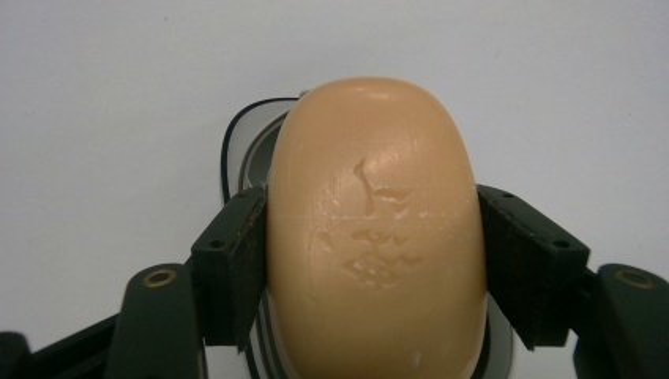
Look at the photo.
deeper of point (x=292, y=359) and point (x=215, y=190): point (x=215, y=190)
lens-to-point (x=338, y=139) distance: 9 cm
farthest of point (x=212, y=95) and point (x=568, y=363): point (x=212, y=95)
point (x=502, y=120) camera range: 19 cm
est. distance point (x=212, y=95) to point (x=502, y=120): 17 cm
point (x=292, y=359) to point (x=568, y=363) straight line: 13 cm
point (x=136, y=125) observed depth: 20 cm
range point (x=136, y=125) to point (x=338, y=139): 16 cm
